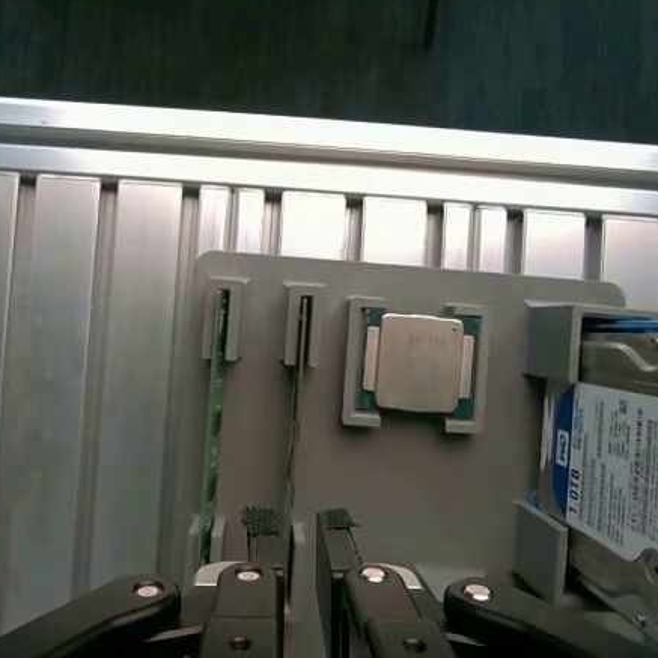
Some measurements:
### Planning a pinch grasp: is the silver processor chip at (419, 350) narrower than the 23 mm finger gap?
no

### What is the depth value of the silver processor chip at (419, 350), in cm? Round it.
about 27 cm

